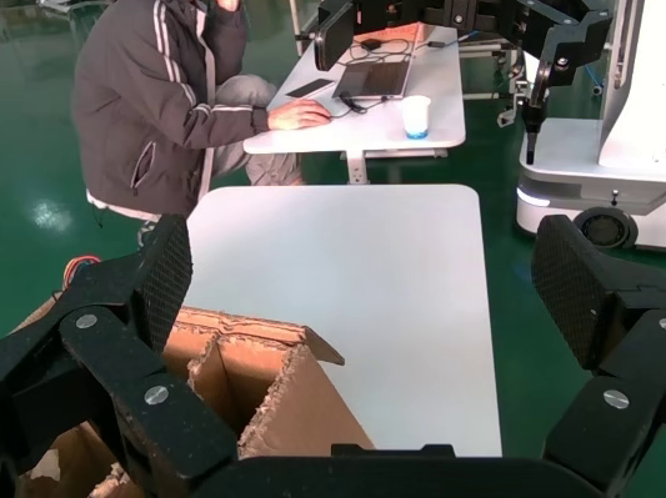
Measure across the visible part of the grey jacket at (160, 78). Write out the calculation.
True span ≈ 48.1 cm
Edges: (74, 94), (240, 65)
Span in pixels = √((240 − 74)² + (94 − 65)²) = 169 px
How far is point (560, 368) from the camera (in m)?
1.52
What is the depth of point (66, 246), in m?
2.36
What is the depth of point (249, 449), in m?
0.34
